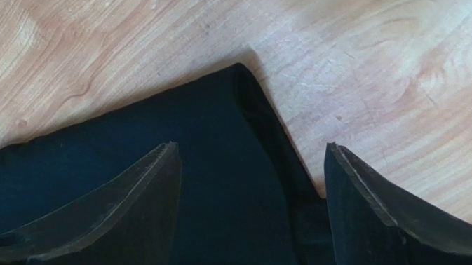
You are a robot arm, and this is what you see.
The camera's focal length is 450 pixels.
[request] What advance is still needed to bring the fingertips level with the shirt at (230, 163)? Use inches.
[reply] Something like 1.8 in.
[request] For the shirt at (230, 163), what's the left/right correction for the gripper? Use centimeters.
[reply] I'd say 1.1 cm to the left.
